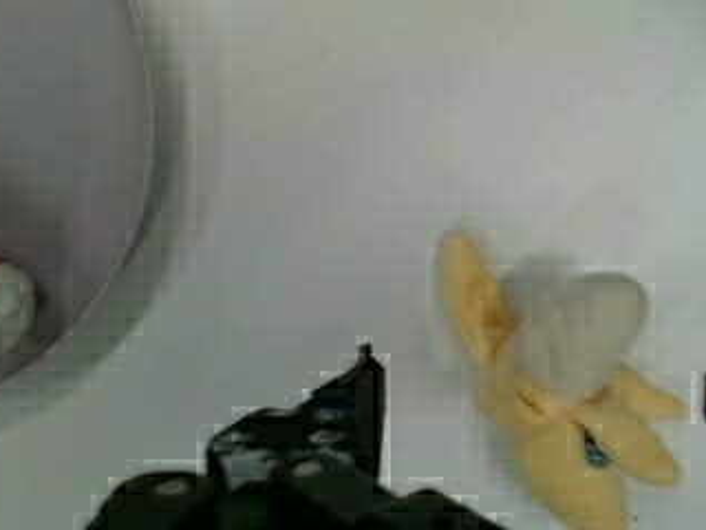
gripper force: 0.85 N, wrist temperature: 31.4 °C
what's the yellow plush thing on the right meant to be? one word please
banana

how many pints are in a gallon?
8 pints

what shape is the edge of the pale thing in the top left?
curved, like a circle

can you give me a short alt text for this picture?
soft toy and black gripper on a white surface

Camera distance of the spot at pixel 541,431? In inches, please. Answer in JSON.
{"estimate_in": 9.4}

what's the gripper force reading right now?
the gripper force is 0.85 N.

